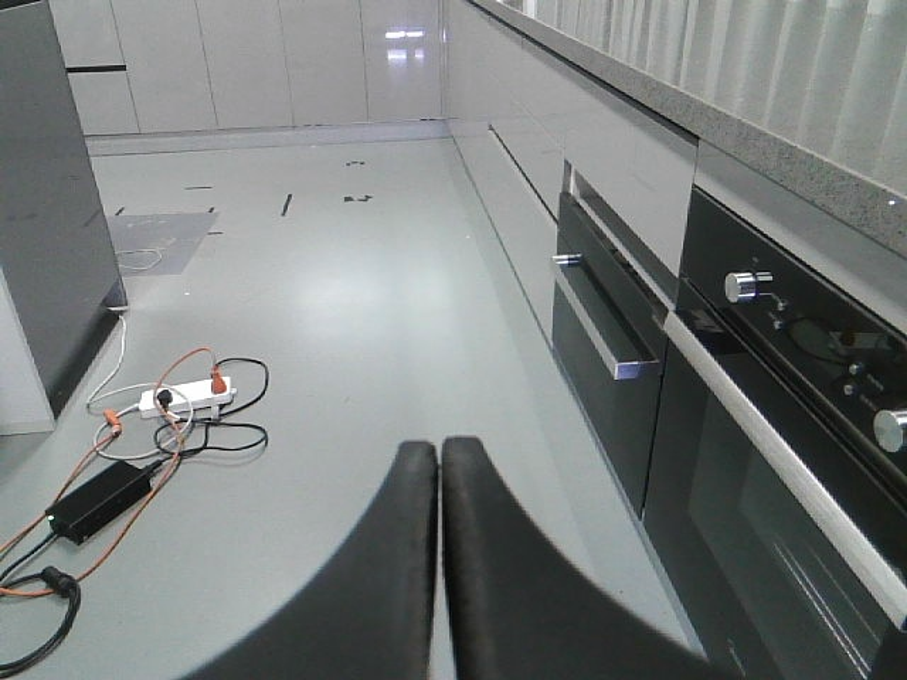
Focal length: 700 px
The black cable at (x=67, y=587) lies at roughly 122.8 centimetres from the camera.
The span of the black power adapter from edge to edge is 9.5 centimetres.
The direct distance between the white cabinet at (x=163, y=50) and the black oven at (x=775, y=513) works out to 359.8 centimetres.
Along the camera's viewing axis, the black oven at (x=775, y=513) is 75.6 centimetres out.
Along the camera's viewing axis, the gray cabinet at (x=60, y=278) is 176.2 centimetres out.
